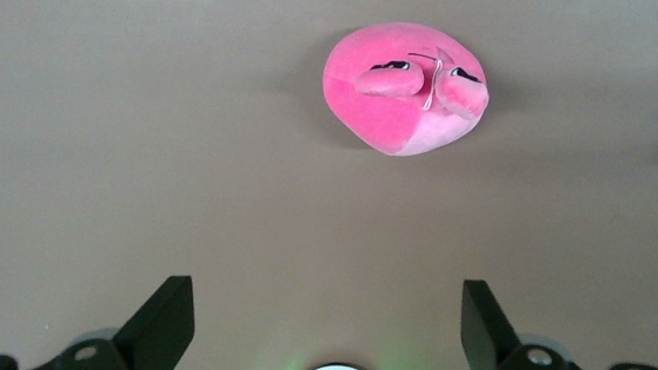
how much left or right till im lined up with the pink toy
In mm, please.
right by 51 mm
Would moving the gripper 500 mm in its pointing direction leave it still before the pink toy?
no
